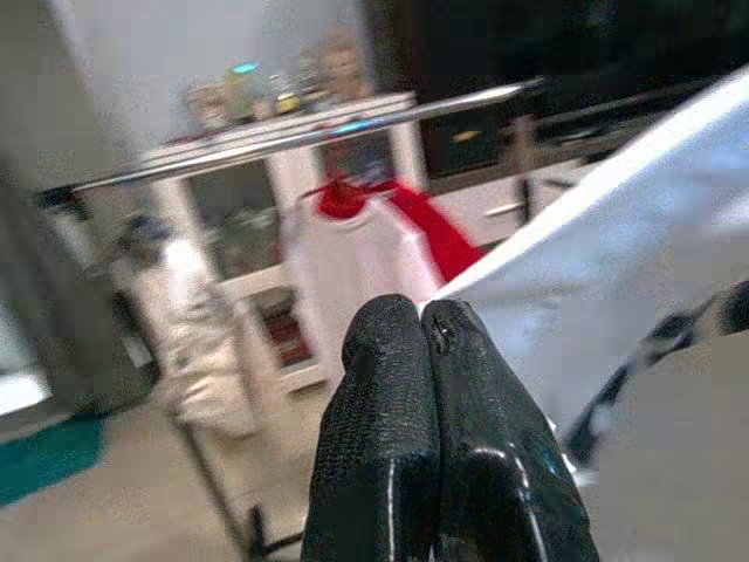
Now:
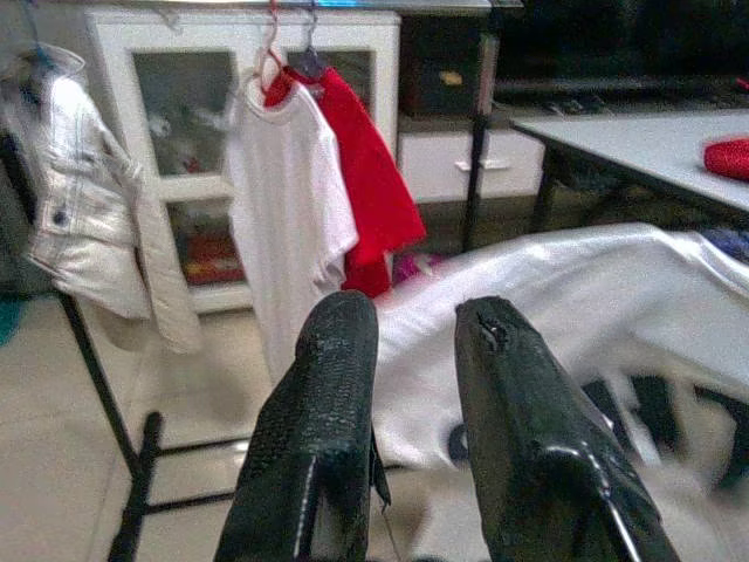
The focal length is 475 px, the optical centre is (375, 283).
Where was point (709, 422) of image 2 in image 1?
out of view
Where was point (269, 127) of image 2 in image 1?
[337, 234]
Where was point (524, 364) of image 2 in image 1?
on the gripper
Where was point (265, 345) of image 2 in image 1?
hidden
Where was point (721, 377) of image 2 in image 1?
out of view
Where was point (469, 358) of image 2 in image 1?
on the gripper
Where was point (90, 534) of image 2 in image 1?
out of view
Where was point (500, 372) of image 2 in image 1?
on the gripper
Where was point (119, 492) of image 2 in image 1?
out of view
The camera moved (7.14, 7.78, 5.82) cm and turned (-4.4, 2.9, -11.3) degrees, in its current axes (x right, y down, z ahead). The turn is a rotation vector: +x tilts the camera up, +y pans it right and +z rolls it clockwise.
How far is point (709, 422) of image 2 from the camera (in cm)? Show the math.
Same point in image 1: out of view, so can't triangulate
Depth ≈ 30.1 cm
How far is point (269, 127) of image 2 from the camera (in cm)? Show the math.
Same point in image 1: (337, 234)
Lens distortion: small
Corrected for the turn = (337, 234) rotated by (4.4, -2.9, 11.3) degrees = (326, 188)
Disparity in y = 188 - 127 = 61 px
Pixels from centre = 188 - 283 = -95 px
Depth = (focal length * move down - pixels from centre * move ahead) / disparity = (475 * 7.78 - (-95) * 5.82) / 61 = (3695.5 - (-552.9)) / 61 = 4248.4 / 61 = 69.6 cm
